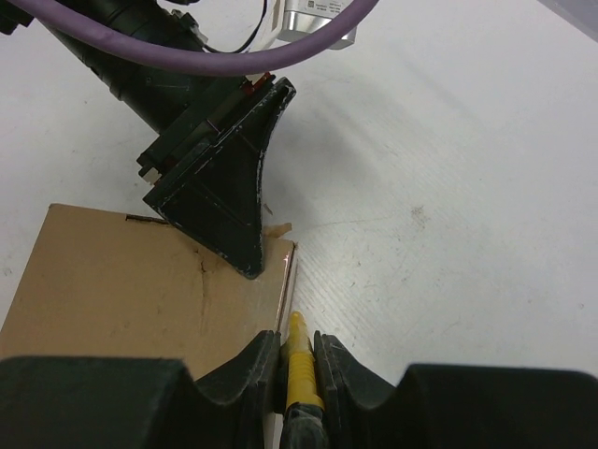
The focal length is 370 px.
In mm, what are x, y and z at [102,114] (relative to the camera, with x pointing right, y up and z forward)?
(-192, 107, 360)

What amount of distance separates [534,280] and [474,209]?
0.238ft

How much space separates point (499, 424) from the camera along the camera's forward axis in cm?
3.9

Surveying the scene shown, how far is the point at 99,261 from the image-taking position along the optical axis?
25.1 centimetres

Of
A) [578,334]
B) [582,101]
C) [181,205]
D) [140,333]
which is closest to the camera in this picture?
[181,205]

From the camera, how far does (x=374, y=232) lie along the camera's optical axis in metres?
0.31

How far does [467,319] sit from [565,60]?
10.72 inches

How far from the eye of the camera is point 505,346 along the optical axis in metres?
0.28

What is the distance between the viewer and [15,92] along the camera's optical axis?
0.37 metres

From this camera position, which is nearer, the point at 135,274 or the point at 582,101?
the point at 135,274

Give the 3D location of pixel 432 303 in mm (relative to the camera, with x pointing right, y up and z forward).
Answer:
(106, -63, 289)

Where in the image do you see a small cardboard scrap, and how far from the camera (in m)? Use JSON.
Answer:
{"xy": [277, 229], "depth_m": 0.255}

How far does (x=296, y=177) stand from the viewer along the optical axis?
328mm

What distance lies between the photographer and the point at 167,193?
0.628 ft

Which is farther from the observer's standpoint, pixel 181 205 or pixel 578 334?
pixel 578 334

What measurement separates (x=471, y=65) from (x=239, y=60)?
0.31m

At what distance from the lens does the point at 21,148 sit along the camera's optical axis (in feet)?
1.16

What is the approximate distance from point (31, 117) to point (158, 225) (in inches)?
8.95
